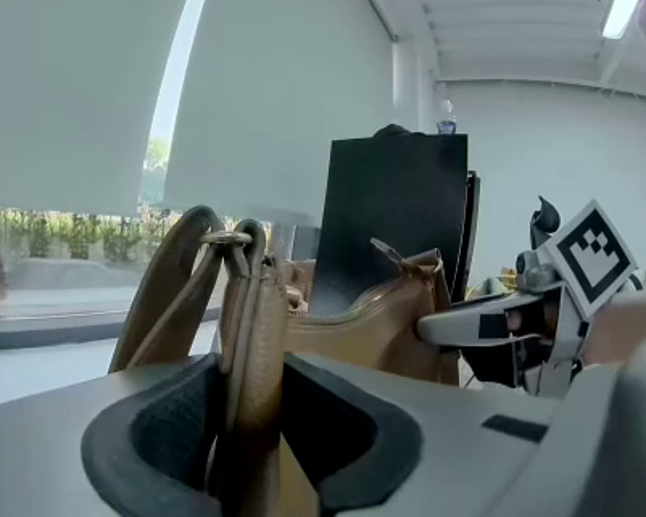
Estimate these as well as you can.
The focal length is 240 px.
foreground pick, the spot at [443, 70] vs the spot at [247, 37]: the spot at [247, 37]
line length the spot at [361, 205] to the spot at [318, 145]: 55 centimetres
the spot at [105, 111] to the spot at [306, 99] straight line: 79 centimetres
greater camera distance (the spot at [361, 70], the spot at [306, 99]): the spot at [361, 70]
